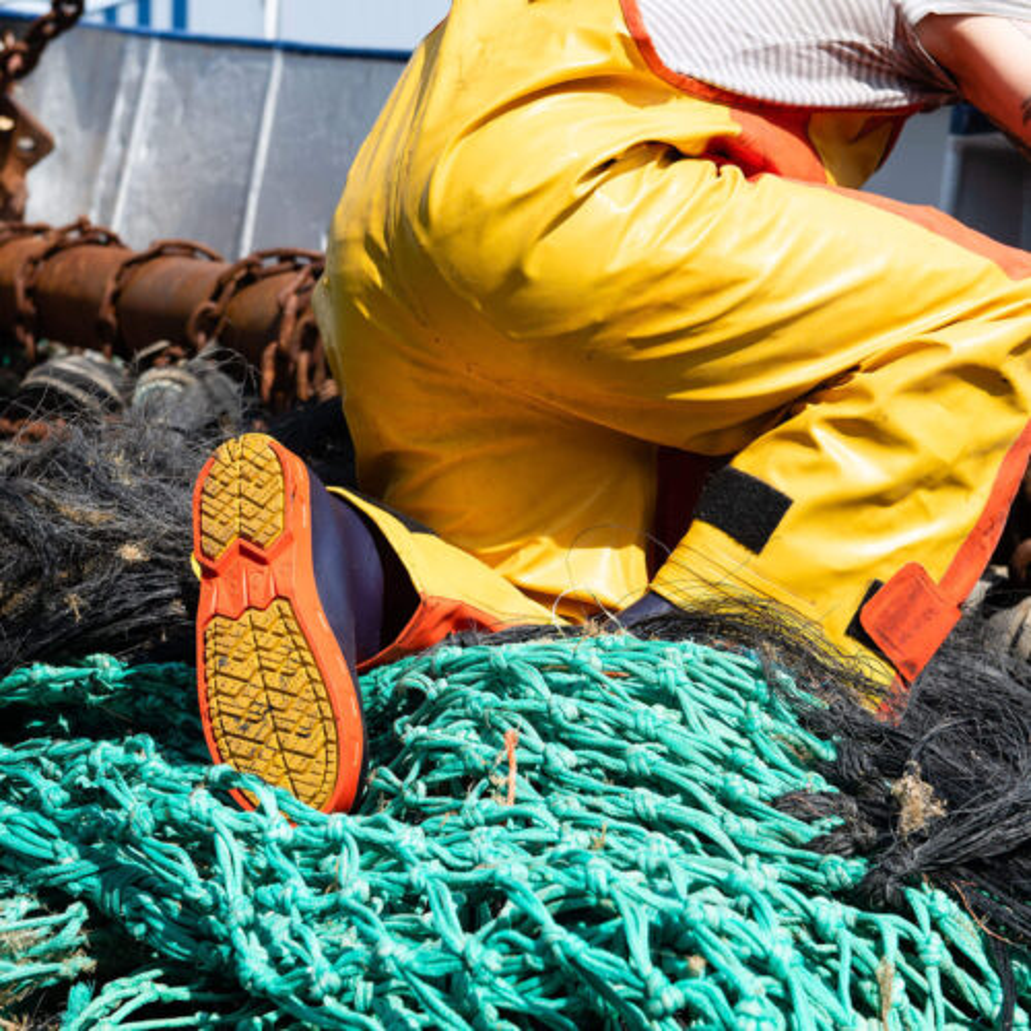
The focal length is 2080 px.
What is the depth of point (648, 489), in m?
1.92
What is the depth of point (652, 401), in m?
1.78
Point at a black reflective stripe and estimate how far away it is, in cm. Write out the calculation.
Location: (743, 508)
Edge pixels: (706, 487), (778, 524)
Apparent size = √((778 - 706)² + (524 - 487)²) = 81 px
Physical size ≈ 6.8 cm
Depth = focal length × physical size / apparent size = 2080 × 6.8 / 81 = 174.6 cm
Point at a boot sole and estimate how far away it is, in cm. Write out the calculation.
Location: (269, 632)
Edge pixels: (236, 442), (302, 801)
Apparent size = √((302 - 236)² + (801 - 442)²) = 365 px
Physical size ≈ 28.3 cm
Depth = focal length × physical size / apparent size = 2080 × 28.3 / 365 = 161.3 cm
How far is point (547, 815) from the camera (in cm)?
150.5
